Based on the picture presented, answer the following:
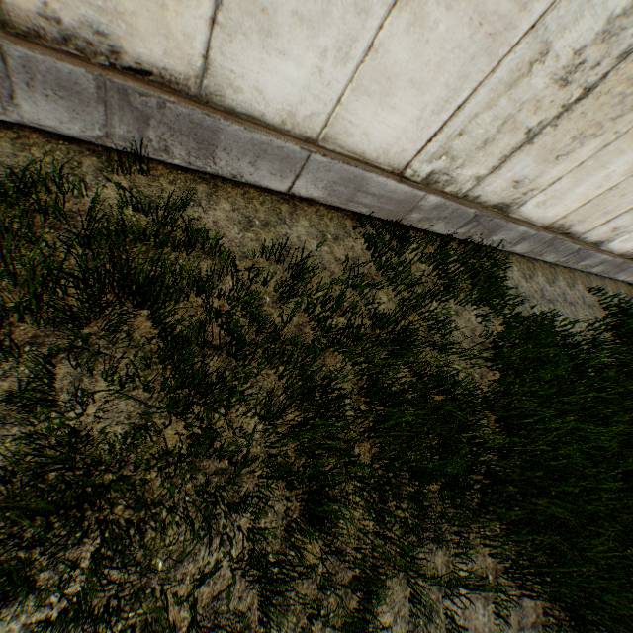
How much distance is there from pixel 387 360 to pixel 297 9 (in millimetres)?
3020

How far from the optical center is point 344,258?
4.14 meters

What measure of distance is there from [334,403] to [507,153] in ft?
12.4

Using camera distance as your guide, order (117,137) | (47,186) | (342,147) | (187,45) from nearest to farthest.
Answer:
1. (187,45)
2. (47,186)
3. (117,137)
4. (342,147)

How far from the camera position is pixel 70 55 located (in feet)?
7.57

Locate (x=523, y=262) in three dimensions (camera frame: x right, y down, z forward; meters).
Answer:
(4.55, -1.18, 6.95)

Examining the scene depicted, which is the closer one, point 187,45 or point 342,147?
point 187,45

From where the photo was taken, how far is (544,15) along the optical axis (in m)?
2.62

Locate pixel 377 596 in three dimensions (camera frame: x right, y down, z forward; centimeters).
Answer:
(46, 210, 237)

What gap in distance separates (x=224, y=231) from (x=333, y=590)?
3349 millimetres

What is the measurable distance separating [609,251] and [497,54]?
7020mm

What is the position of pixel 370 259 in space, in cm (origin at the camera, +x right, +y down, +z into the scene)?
(75, -79, 439)

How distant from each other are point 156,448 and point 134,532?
0.55 metres

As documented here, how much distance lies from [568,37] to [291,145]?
265 cm

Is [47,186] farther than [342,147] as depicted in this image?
No

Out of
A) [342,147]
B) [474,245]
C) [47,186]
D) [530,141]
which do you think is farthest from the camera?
[474,245]

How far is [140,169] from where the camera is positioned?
3.05 m

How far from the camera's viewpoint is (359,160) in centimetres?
366

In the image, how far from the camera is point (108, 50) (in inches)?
91.4

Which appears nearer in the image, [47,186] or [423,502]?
[47,186]

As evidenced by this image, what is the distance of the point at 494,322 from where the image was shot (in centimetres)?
529

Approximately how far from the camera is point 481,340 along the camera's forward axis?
16.0 feet

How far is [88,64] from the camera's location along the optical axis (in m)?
2.38
